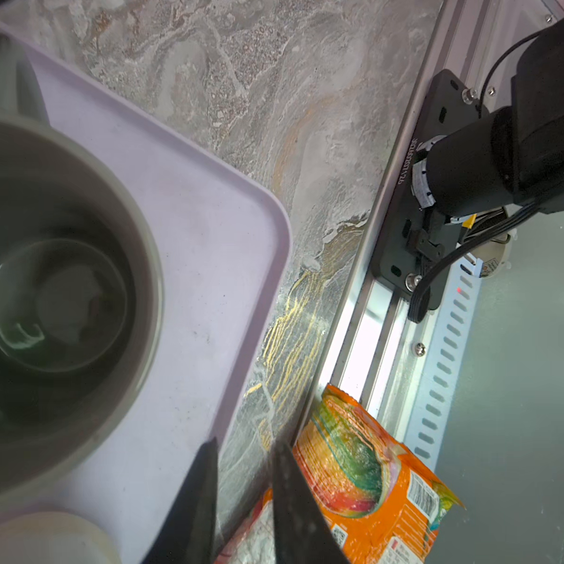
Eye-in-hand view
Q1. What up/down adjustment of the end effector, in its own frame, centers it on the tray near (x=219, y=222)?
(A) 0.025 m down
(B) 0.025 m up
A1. (B) 0.025 m up

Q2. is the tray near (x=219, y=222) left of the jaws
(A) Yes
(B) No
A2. (A) Yes

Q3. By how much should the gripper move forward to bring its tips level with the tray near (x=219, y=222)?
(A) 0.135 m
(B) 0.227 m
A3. (A) 0.135 m

